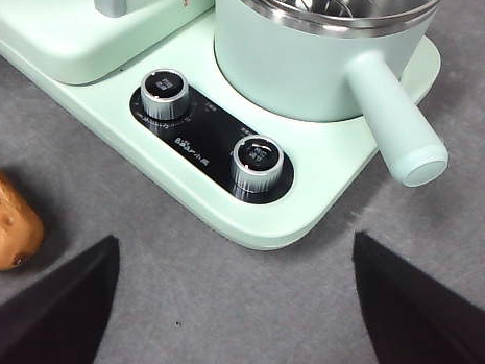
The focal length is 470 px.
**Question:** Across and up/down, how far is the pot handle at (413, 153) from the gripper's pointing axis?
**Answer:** Right by 9.4cm, down by 2.7cm.

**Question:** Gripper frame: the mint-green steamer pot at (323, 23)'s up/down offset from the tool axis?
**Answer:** Up by 3.5cm.

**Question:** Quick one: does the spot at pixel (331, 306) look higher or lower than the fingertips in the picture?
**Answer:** Lower.

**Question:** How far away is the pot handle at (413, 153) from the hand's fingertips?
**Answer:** Roughly 16.0cm.

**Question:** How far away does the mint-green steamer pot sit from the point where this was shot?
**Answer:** Roughly 27.6cm.

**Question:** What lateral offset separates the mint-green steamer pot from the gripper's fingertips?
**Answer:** Right by 5.1cm.

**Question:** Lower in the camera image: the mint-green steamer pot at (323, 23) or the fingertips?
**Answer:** The fingertips.

